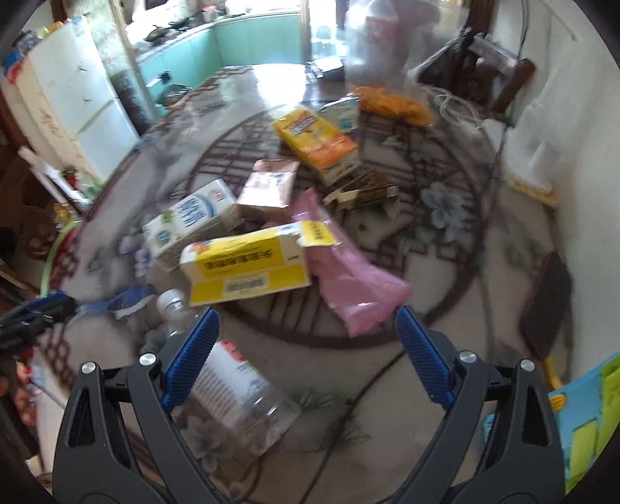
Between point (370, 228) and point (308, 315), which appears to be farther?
point (370, 228)

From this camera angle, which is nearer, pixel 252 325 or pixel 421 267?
pixel 252 325

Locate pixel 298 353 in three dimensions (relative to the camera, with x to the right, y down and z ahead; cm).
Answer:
(-0.9, 10.2, 20.4)

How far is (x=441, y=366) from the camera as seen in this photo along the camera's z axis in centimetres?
6.6

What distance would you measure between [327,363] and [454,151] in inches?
15.13

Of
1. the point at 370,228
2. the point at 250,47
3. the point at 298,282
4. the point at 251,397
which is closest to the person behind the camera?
the point at 251,397

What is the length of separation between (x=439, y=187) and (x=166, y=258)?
14.14 inches

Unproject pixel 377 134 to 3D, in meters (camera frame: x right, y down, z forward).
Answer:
(0.113, -0.178, 0.353)

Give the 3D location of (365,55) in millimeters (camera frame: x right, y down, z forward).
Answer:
(103, -340, 324)

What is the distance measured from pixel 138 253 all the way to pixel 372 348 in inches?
11.99

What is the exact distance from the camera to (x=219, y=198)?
0.245 meters

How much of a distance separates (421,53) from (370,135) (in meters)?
0.183

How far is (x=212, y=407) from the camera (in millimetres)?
134

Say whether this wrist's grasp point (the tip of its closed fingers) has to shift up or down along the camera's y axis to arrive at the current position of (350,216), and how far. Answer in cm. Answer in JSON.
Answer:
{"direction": "up", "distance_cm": 6.7}

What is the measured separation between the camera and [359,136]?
0.350 m

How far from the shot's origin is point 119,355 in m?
0.194

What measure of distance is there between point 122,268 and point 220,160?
21.6cm

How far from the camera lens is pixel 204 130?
38.5cm

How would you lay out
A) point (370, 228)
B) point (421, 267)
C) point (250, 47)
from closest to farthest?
point (421, 267) < point (370, 228) < point (250, 47)

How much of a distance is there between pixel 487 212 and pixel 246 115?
1.459 feet

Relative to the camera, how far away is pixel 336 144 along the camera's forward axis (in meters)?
0.273

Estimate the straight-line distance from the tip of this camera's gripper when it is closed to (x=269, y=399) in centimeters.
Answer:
8.2

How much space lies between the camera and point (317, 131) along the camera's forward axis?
0.952 ft

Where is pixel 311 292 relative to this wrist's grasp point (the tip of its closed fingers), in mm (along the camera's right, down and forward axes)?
(2, 12, 103)

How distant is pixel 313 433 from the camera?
16.5 cm

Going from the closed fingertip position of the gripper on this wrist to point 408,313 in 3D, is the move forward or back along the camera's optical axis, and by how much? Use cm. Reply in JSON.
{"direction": "back", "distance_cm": 2.9}

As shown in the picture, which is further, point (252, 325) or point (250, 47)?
point (250, 47)
